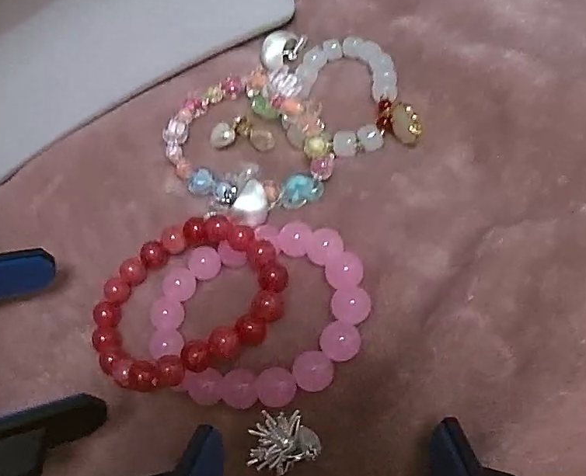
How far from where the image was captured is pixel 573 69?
0.17m

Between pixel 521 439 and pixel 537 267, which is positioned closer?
pixel 521 439

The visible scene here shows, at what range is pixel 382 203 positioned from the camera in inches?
6.60

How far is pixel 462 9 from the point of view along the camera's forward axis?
20.9 centimetres

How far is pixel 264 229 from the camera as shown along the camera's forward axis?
172 millimetres

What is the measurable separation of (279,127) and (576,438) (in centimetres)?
15.9

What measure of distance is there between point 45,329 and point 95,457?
0.05 meters

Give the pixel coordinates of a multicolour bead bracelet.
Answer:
(204, 175)

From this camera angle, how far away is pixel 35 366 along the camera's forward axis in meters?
0.15

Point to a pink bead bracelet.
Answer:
(341, 297)

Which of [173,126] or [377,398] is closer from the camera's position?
[377,398]

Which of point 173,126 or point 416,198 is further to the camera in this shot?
point 173,126

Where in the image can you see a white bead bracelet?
(374,71)

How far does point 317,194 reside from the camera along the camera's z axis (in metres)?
0.18

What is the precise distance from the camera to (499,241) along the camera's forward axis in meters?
0.15

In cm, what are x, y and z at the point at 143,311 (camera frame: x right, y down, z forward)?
(-5.4, 2.5, 16.5)

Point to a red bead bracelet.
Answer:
(112, 327)

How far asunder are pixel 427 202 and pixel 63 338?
140mm

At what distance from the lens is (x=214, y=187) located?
0.19 meters

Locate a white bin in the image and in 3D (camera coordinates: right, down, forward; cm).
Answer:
(41,17), at (-10.8, -9.9, 17.0)

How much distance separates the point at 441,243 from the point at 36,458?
0.461 feet

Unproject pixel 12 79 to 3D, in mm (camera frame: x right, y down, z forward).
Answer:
(-128, -77, 184)

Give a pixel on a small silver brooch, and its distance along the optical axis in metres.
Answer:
(282, 442), 0.124 metres
